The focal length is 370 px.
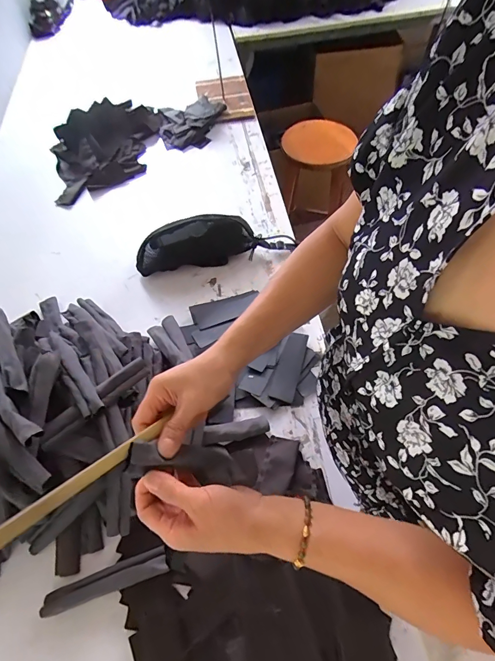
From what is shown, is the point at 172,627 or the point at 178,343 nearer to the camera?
the point at 172,627

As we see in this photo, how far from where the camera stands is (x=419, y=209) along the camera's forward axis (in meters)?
0.27

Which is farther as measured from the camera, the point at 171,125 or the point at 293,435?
the point at 171,125

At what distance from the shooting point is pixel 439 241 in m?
0.24

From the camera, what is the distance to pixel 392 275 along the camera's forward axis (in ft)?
0.92

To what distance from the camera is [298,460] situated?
626 mm

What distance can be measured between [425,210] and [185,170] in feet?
3.50

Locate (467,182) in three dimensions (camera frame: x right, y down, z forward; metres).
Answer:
(0.136, -0.091, 0.228)

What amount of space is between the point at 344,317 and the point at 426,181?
0.13 meters

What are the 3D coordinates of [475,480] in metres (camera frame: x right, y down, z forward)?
(0.144, 0.095, 0.233)

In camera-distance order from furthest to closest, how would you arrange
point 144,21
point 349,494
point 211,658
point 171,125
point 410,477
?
point 144,21 > point 171,125 > point 349,494 > point 211,658 > point 410,477

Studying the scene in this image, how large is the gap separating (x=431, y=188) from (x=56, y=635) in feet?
2.35

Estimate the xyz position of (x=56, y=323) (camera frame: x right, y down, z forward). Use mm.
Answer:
(-412, -14, 795)

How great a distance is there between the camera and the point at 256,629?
492mm

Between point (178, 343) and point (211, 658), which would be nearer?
point (211, 658)

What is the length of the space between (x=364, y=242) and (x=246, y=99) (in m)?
1.21

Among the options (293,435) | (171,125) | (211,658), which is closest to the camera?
(211,658)

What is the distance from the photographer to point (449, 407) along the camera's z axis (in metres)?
0.24

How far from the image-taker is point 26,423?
49.4 cm

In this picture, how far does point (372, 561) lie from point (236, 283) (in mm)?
636

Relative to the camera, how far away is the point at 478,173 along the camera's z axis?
223 millimetres

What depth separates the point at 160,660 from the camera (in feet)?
1.64

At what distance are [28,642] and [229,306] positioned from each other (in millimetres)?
630
